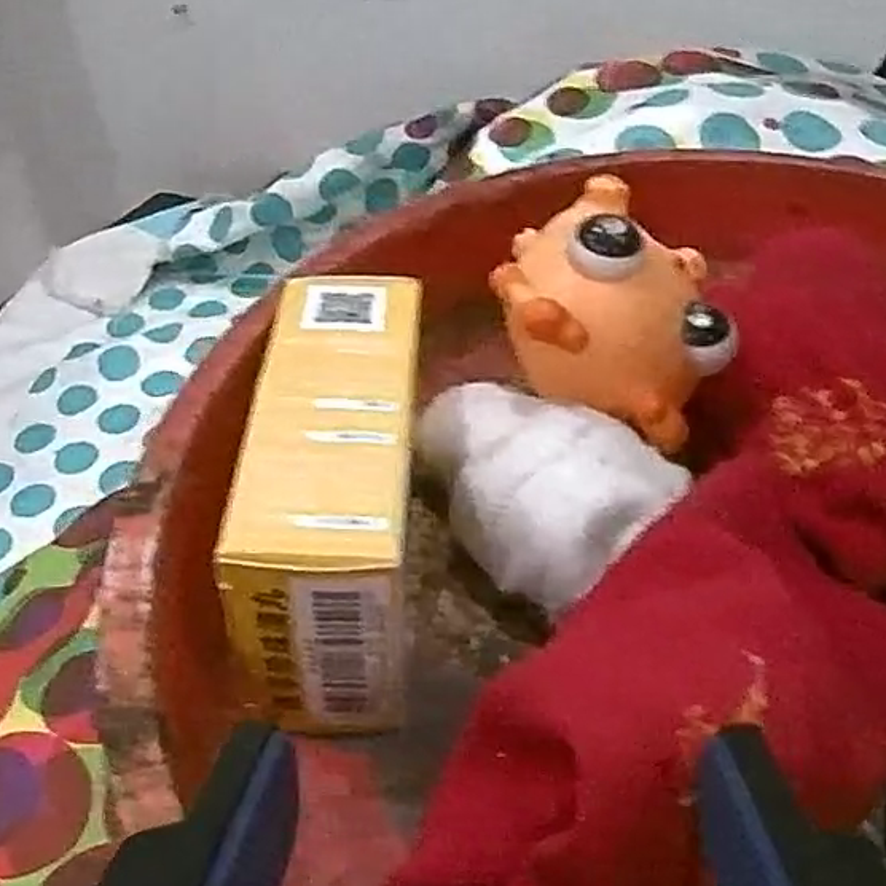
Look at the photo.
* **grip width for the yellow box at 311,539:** 3.1 cm
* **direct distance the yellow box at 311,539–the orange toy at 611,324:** 8.7 cm
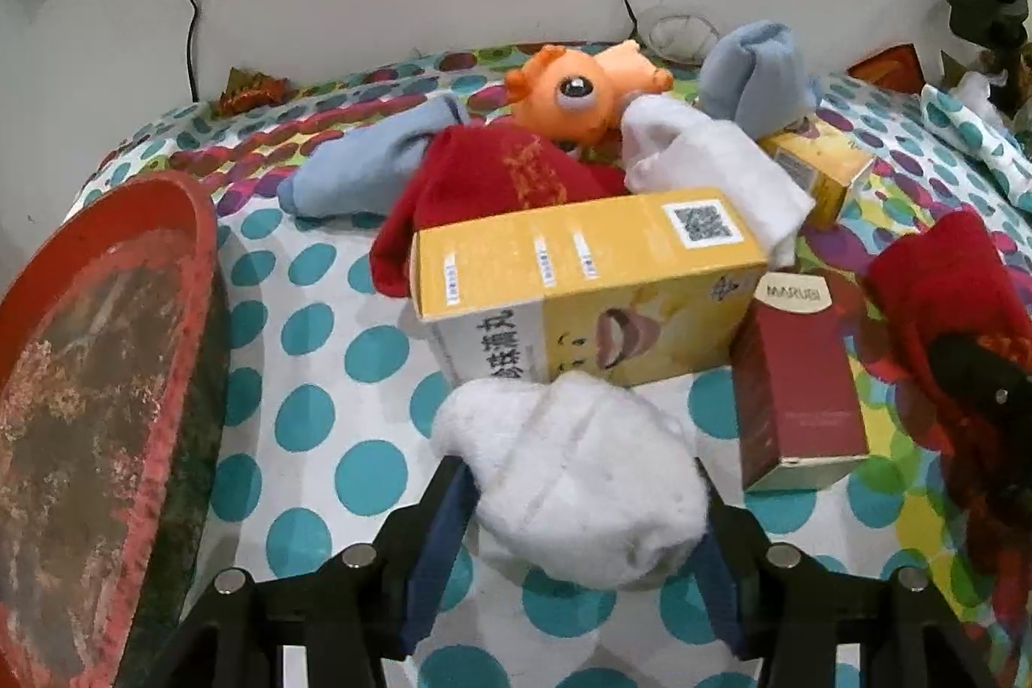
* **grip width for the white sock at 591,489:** 4.5 cm
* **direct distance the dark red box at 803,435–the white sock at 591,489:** 5.5 cm
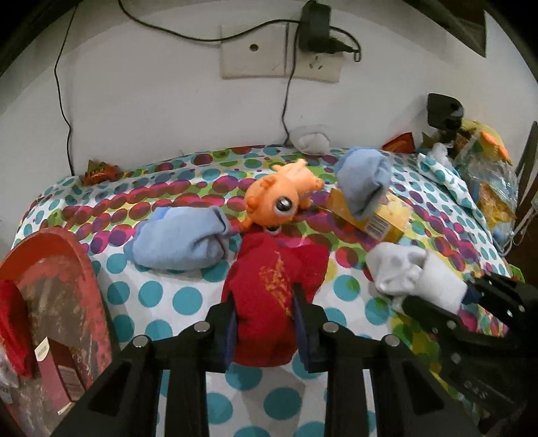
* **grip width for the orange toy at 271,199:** 4.3 cm
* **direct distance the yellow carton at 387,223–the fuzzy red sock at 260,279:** 13.9 cm
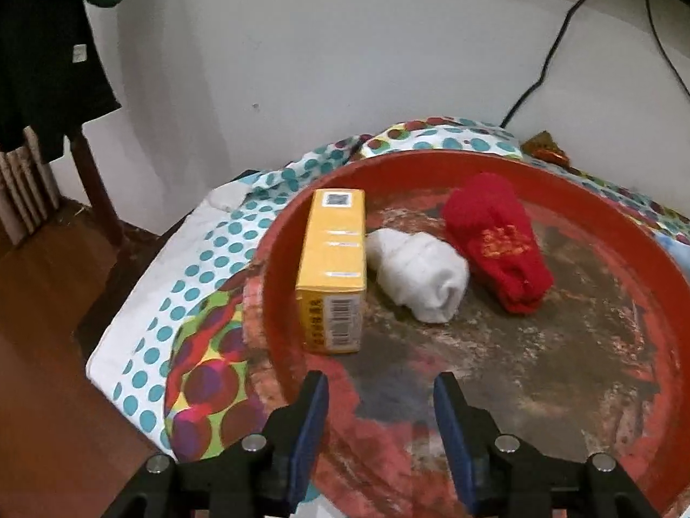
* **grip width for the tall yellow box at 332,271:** 3.1 cm
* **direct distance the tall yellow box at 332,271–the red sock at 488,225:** 11.5 cm
